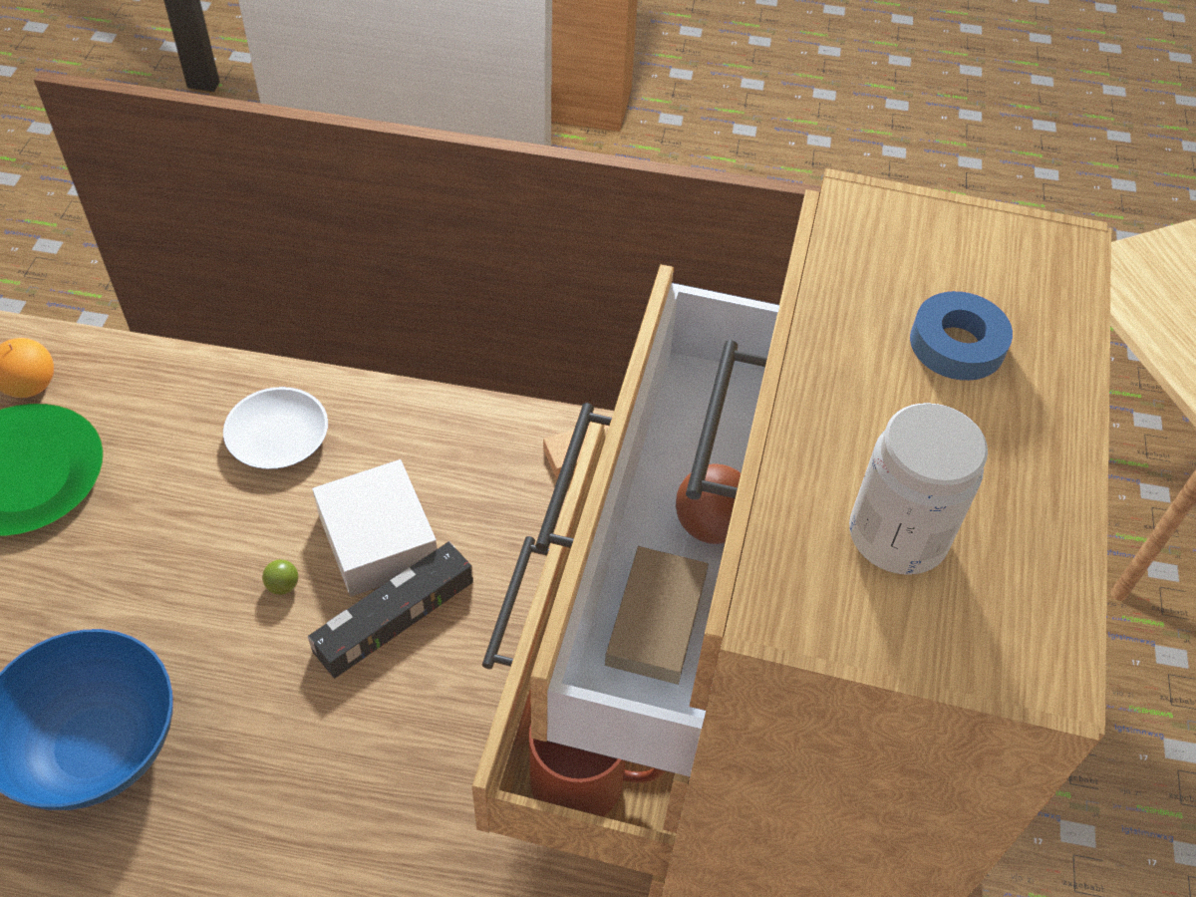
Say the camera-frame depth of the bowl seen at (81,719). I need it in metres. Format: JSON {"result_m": 1.35}
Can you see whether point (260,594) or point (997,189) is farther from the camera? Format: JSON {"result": "point (997,189)"}
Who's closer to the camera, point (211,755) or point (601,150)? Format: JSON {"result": "point (211,755)"}
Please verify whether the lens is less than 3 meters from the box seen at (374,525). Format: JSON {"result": true}
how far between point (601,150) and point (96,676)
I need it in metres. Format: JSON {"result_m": 1.89}
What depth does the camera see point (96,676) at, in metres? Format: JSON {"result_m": 1.36}
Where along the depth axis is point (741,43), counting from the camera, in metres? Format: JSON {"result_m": 3.17}
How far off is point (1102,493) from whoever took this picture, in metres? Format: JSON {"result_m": 0.84}
